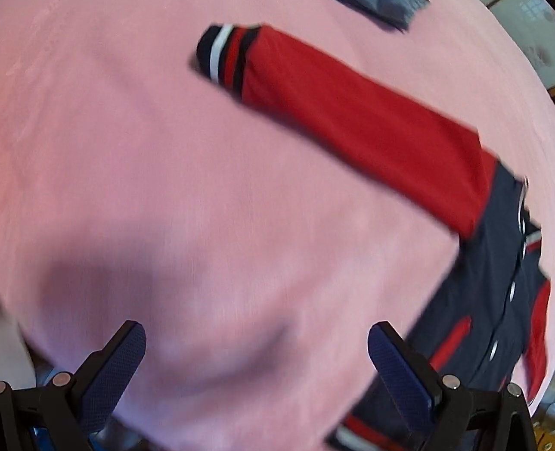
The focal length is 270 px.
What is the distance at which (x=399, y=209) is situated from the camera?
183 mm

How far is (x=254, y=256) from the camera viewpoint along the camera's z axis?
0.15 metres

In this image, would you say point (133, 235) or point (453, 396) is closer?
point (453, 396)

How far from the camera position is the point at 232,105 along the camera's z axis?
157mm

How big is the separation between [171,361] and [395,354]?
0.12 meters

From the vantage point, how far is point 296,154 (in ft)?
0.54

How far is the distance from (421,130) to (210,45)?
17.9 centimetres

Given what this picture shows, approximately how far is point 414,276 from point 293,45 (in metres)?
0.19

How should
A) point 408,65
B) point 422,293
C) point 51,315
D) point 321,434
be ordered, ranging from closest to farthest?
1. point 51,315
2. point 321,434
3. point 422,293
4. point 408,65

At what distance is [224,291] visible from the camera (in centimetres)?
14.3

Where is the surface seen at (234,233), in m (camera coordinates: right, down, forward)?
(-0.024, 0.005, 0.148)

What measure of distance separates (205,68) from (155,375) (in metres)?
0.20

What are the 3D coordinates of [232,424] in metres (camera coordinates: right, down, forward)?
(-0.026, 0.128, 0.134)

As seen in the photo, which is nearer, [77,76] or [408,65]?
[77,76]

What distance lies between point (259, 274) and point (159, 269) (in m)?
0.06

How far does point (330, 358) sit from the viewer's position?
0.509 feet

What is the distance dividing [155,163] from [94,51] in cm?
12.3

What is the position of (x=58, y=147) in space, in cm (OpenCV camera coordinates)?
(-14.0, -5.5, 12.2)

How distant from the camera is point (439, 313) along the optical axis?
0.18m

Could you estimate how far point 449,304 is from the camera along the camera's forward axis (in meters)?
0.18

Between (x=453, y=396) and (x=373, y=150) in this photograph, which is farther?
(x=373, y=150)

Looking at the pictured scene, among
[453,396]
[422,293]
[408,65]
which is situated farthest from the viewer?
[408,65]

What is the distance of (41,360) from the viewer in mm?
103
